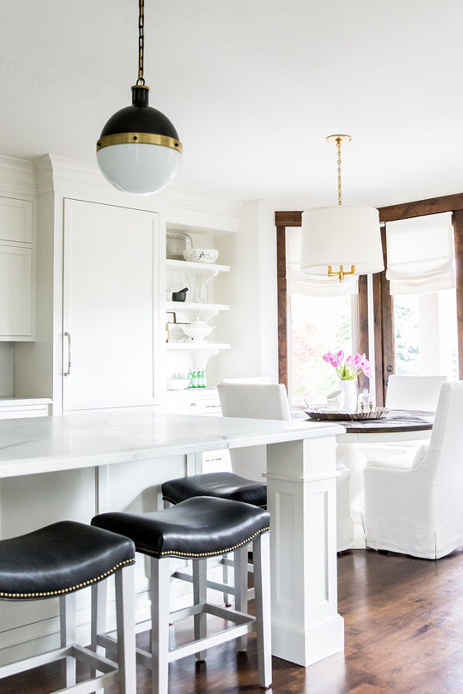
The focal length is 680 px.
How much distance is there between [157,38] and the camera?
2998 millimetres

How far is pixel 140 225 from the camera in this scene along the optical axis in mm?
5110

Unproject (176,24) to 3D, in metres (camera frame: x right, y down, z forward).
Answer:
(-0.23, -1.38, 2.88)

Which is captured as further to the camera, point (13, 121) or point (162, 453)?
point (13, 121)

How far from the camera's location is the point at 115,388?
492 cm

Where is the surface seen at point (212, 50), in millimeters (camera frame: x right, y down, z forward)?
(-90, -1372, 3128)

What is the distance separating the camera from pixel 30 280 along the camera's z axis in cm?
475

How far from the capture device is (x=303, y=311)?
20.3ft

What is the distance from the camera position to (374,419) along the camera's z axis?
3.90 m

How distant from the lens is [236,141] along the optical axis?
4.41 meters

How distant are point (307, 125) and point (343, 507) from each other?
2.28 meters

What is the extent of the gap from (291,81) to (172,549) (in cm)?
255

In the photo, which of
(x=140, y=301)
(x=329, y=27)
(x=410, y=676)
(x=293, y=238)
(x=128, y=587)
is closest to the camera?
(x=128, y=587)

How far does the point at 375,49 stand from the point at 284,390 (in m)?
1.70

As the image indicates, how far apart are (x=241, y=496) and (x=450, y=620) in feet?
3.38

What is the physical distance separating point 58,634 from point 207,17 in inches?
97.5

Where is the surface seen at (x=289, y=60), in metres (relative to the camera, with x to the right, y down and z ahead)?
(0.28, -1.38, 3.24)

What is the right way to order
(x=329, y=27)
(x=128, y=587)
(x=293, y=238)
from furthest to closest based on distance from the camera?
(x=293, y=238)
(x=329, y=27)
(x=128, y=587)

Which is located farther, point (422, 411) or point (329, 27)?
point (422, 411)

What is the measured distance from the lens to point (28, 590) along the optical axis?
1.59m

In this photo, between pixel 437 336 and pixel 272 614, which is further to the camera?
pixel 437 336

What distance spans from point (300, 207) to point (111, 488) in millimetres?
4060

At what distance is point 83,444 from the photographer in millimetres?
1897
